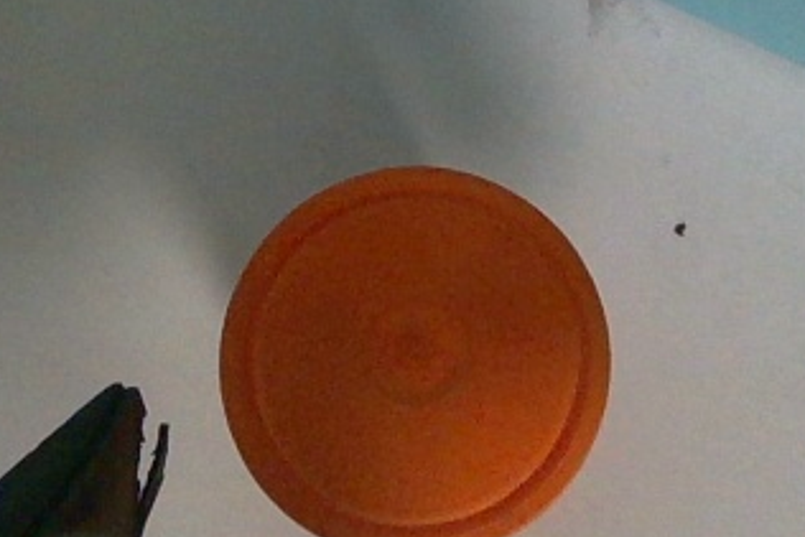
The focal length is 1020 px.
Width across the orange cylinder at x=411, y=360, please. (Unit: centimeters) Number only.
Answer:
4.5
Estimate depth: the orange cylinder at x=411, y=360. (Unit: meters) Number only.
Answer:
0.117
